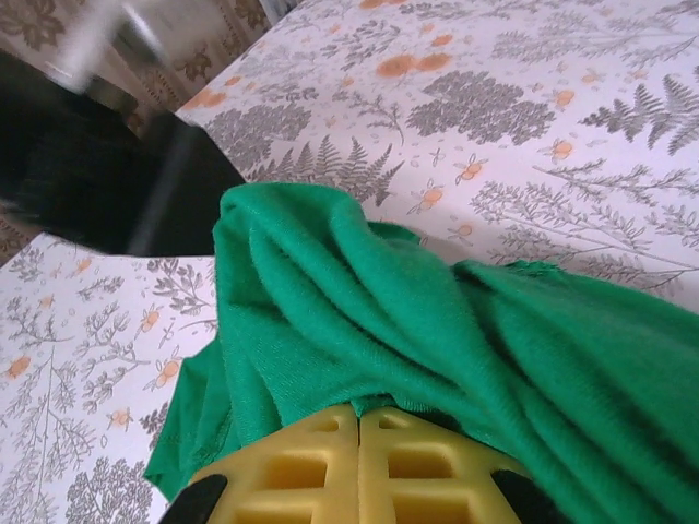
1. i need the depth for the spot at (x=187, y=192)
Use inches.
It's 6.8 inches away.
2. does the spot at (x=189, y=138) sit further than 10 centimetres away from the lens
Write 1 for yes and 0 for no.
1
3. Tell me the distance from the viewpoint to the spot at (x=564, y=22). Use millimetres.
382 millimetres.
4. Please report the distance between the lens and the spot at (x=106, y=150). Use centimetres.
15.3 centimetres.
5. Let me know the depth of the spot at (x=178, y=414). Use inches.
I'd say 10.2 inches.
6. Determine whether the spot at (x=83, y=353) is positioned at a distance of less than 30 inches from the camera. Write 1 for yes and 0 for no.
1
